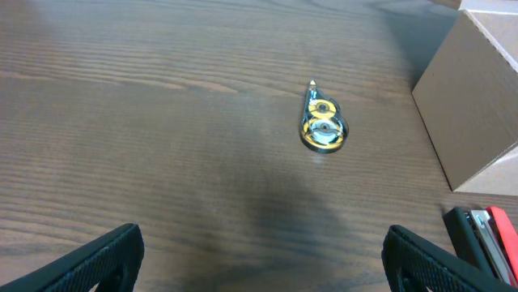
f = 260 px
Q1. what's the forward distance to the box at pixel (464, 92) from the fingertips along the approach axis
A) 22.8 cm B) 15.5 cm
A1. B

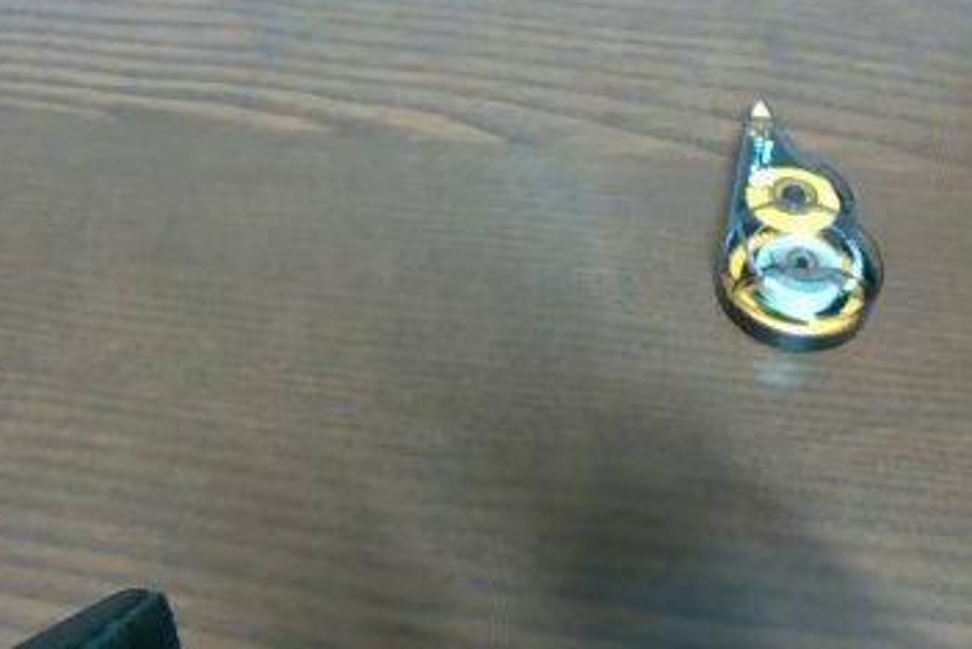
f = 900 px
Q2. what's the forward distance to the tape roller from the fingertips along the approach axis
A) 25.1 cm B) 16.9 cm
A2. B

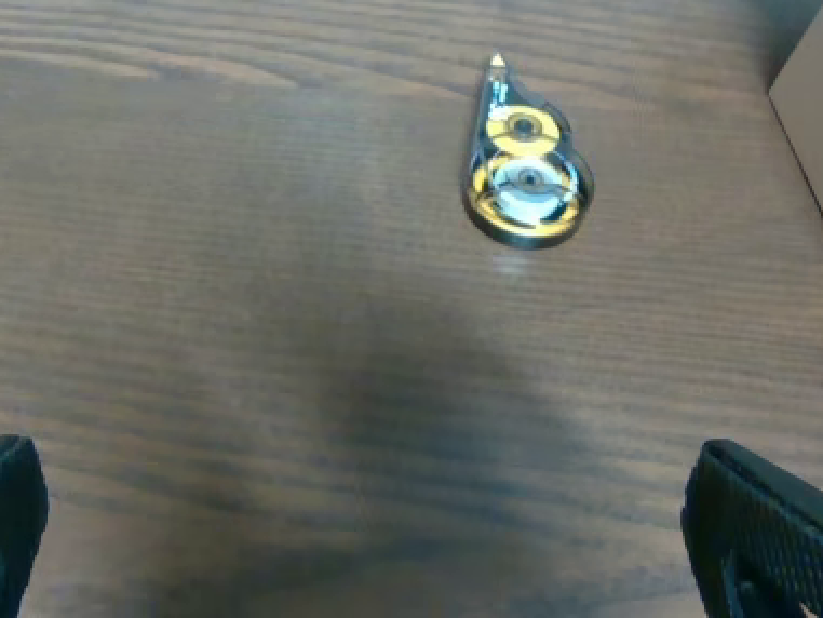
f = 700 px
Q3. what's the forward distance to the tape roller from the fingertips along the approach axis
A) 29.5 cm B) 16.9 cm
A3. B

